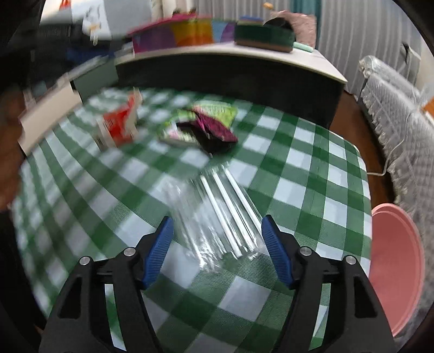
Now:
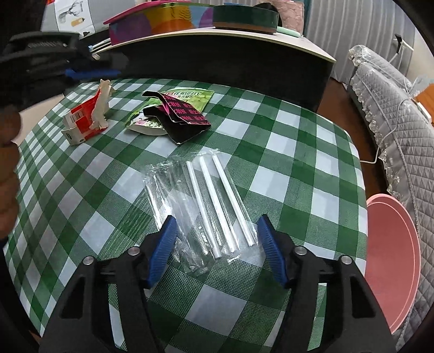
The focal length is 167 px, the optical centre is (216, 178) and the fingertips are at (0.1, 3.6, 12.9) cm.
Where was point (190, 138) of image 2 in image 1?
[220, 151]
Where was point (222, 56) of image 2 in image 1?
[244, 74]
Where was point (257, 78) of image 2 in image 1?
[275, 95]
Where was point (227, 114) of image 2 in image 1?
[252, 130]
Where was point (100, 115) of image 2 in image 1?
[132, 124]
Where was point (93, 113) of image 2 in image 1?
[126, 122]
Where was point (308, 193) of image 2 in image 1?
[321, 202]
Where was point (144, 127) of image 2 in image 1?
[179, 140]
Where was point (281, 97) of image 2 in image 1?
[298, 114]
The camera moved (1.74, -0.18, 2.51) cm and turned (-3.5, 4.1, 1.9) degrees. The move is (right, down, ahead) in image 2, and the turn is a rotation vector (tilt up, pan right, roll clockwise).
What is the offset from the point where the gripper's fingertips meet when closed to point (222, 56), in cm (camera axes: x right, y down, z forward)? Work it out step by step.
In image 1: (244, 74)
Lens distortion: too large to triangulate
Estimated depth ≈ 21.3 cm
Right of the camera ≈ 0.8 cm
Down from the camera ≈ -19.3 cm
From the fingertips = (right, down, depth) - fingertips = (0.8, -19.3, 21.3) - (0.1, 3.6, 12.9) = (0.7, -22.9, 8.4) cm
Would the fingertips close on that exact spot? no
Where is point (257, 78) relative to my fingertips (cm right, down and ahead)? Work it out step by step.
In image 1: (275, 95)
Lens distortion: too large to triangulate
Estimated depth ≈ 22.1 cm
Right of the camera ≈ 6.3 cm
Down from the camera ≈ -15.6 cm
From the fingertips = (right, down, depth) - fingertips = (6.3, -15.6, 22.1) - (0.1, 3.6, 12.9) = (6.2, -19.2, 9.2) cm
Would the fingertips close on that exact spot? no
